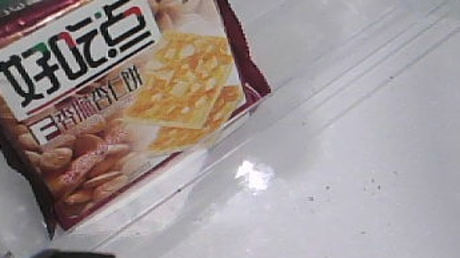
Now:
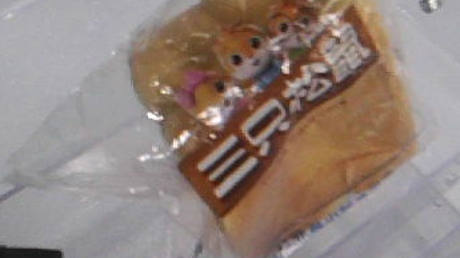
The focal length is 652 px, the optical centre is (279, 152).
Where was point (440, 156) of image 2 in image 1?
out of view
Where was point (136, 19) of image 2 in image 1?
out of view
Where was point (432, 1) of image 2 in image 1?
out of view
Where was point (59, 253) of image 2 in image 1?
on the gripper
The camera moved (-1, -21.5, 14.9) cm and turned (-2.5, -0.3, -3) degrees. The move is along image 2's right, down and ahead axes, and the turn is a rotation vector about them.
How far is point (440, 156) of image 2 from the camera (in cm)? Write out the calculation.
Match in image 1: out of view, so can't triangulate
Depth ≈ 35.9 cm
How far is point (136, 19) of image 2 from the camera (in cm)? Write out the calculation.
Match in image 1: out of view, so can't triangulate
Depth ≈ 40.2 cm
